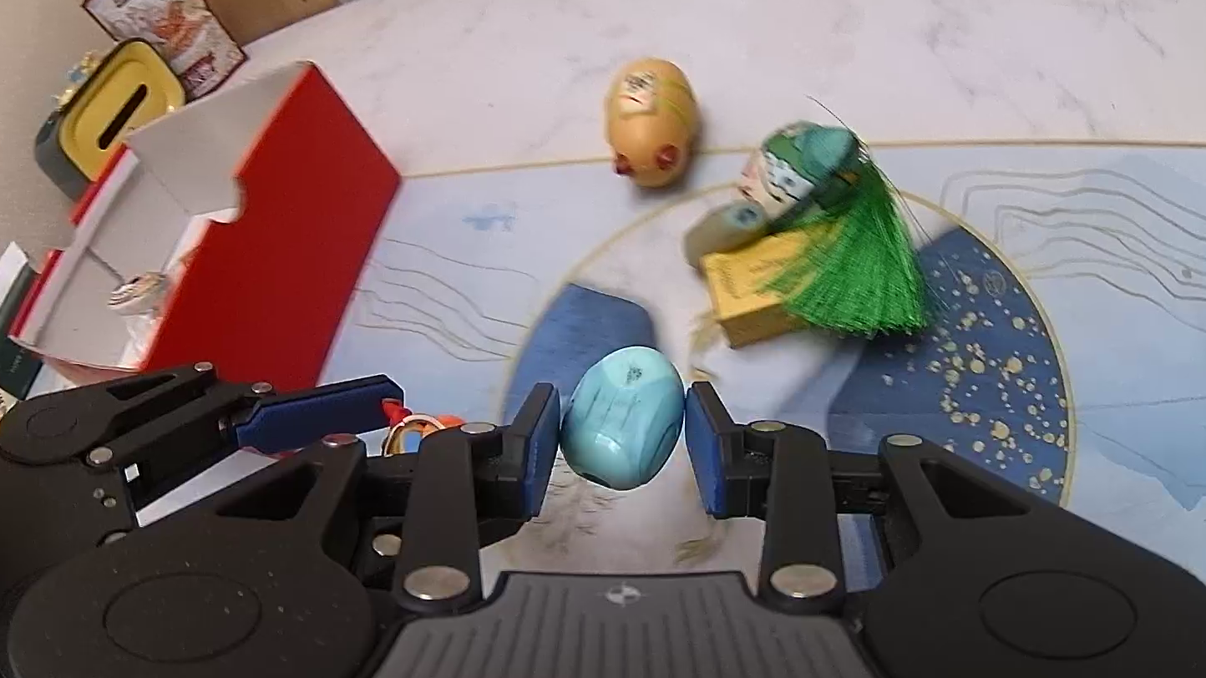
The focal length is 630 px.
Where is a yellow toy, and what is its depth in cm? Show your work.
Pixel: (652, 120)
Edge pixels: (605, 123), (698, 123)
Span in pixels = 698 - 605 = 93 px
True span ≈ 4.8 cm
Distance from the camera = focal length · true span / span in pixels = 630 · 4.8 / 93 = 32.5 cm
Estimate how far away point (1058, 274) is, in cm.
22.7
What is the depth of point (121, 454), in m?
0.121
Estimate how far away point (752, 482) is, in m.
0.094
